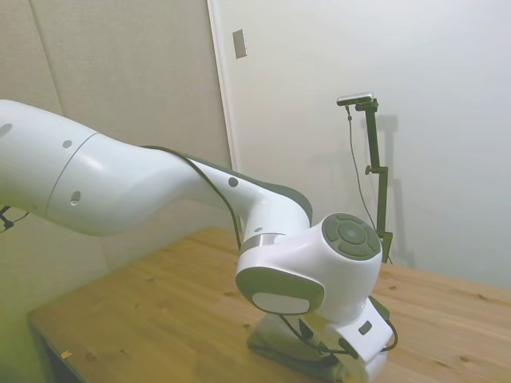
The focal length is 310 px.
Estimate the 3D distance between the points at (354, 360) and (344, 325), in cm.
7.6
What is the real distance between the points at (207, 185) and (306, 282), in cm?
17.9
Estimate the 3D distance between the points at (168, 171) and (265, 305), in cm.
20.1
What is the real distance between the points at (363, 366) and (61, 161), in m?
0.444
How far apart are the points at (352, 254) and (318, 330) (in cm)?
23.1
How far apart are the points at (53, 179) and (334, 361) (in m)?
0.494
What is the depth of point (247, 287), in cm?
37.7
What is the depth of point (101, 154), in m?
0.314
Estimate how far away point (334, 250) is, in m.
0.340
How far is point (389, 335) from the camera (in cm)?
42.3
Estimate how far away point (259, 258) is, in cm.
37.4
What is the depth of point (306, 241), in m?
0.363
